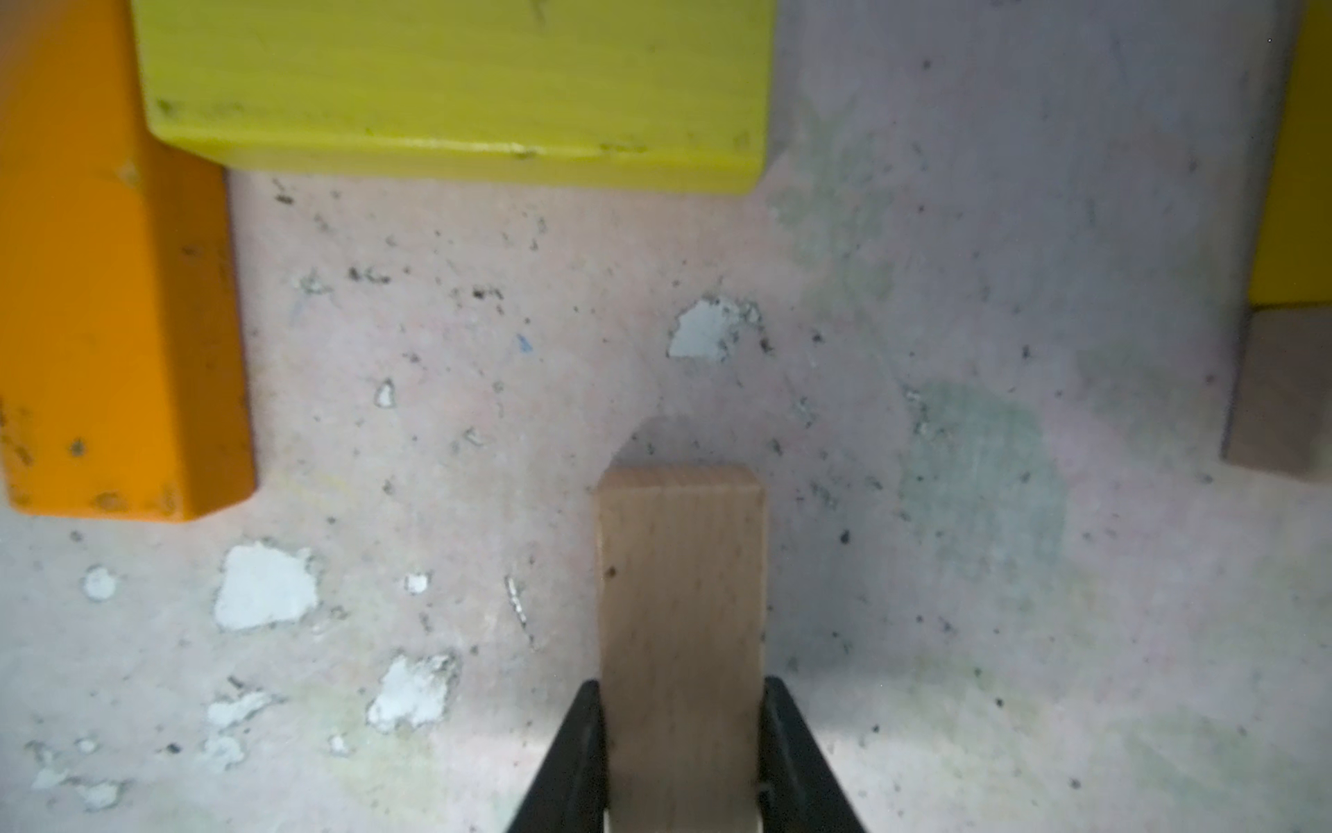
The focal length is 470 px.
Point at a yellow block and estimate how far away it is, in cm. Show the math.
Location: (617, 94)
Edges: (144, 96), (767, 96)
Apparent size = 767 - 144 = 623 px
Actual size ≈ 8.8 cm
Distance = focal length × actual size / apparent size = 470 × 8.8 / 623 = 6.6 cm
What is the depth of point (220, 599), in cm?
9.6
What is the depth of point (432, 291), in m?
0.085
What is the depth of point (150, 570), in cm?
9.4
